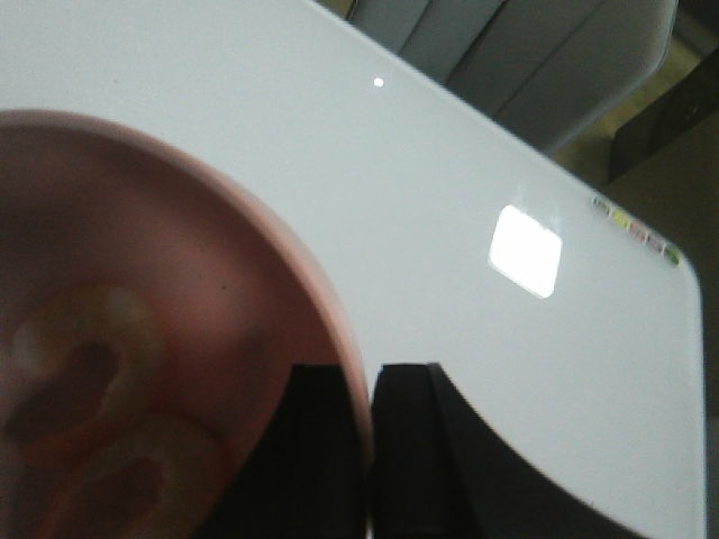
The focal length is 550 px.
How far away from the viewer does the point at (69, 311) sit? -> Maybe 15.8 centimetres.
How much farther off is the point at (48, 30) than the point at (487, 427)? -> Roughly 35.6 centimetres farther from the camera.
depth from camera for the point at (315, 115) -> 54.0 centimetres, roughly.
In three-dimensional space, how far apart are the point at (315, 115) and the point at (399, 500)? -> Around 49.4 centimetres, point to point.
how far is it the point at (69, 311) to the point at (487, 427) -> About 12.5 centimetres.
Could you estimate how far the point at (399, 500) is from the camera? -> Depth: 8.1 centimetres.
